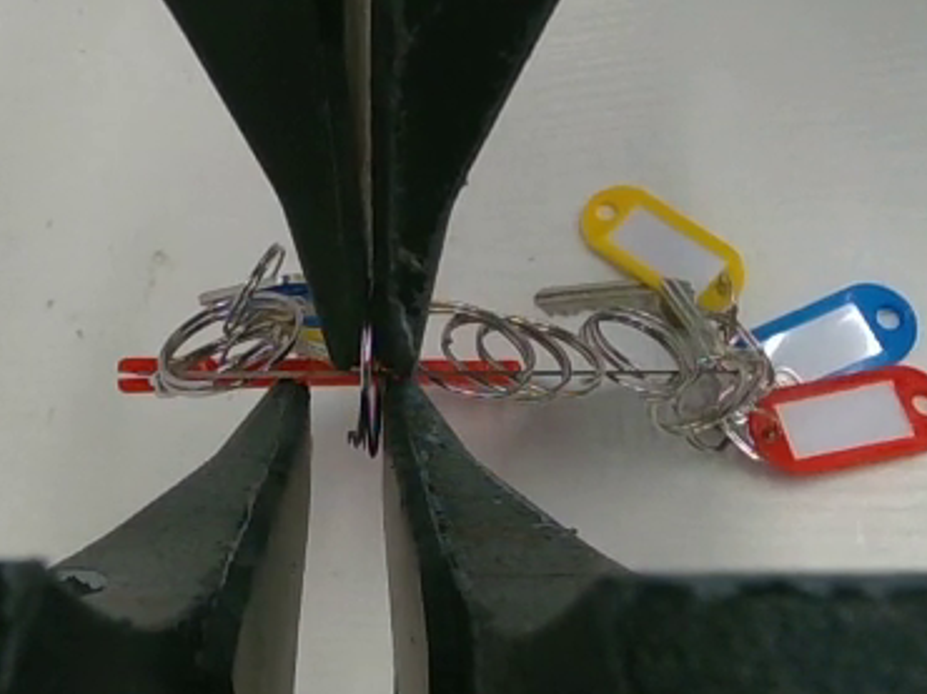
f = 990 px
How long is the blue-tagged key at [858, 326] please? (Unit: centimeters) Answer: close to 3.6 cm
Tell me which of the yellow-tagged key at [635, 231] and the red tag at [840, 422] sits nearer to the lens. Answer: The red tag, it seems.
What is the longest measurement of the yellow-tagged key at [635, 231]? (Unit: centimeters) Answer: I'd put the yellow-tagged key at [635, 231] at 4.8 cm.
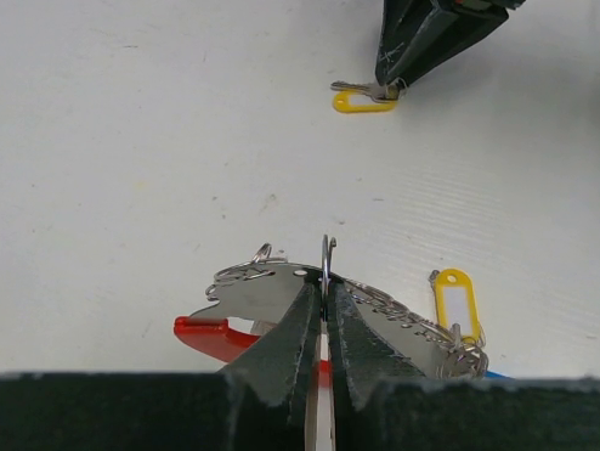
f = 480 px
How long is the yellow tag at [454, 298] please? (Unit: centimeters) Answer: close to 4.3 cm
